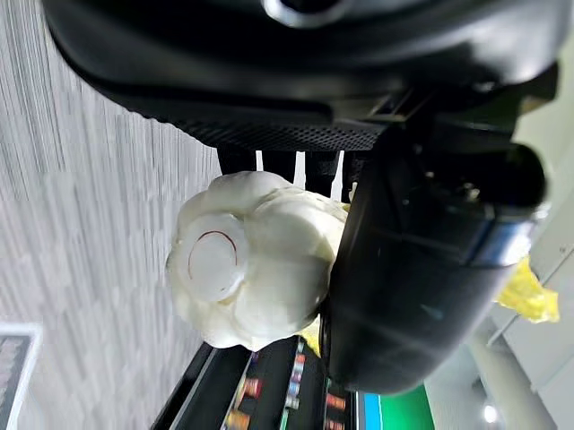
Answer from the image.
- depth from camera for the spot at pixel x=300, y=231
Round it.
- roughly 8 cm
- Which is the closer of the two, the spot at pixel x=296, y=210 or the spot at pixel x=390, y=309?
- the spot at pixel x=390, y=309
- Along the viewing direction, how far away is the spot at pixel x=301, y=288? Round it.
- roughly 8 cm
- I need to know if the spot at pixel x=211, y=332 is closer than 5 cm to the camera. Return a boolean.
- false
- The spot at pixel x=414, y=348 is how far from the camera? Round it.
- roughly 6 cm
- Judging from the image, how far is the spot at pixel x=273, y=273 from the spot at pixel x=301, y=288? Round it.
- roughly 1 cm
